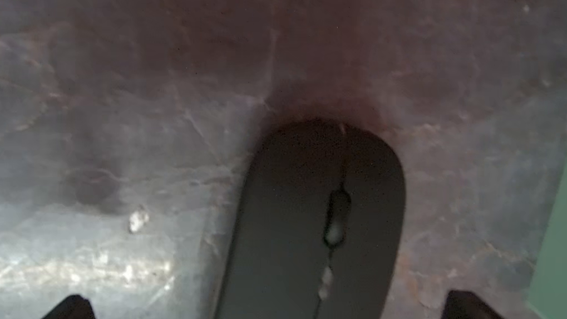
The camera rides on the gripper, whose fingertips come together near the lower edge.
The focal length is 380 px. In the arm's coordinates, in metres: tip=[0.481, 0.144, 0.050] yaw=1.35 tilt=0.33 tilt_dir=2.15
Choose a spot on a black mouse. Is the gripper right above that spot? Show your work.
Black mouse: at (321, 211)
Where the gripper would land: (249, 257)
Error right in the image ≈ 0.024 m
Error up in the image ≈ 0.013 m
Image right, in the arm's axes = (cos(yaw), sin(yaw)) = (cos(1.35), sin(1.35)) = (0.219, 0.976)
Image up, in the arm's axes = (-sin(yaw), cos(yaw)) = (-0.976, 0.219)
Move = error right · image right + error up · image up = 0.024 · (0.219, 0.976) + 0.013 · (-0.976, 0.219) = (-0.007, 0.026) m
Goal = tip + move = (0.481, 0.144) + (-0.007, 0.026) = (0.474, 0.170) m
Distance to move = √((-0.007)² + 0.026²) = 0.027 m
Lined up (within 0.02 m)? 0.027 ≥ 0.02, so no
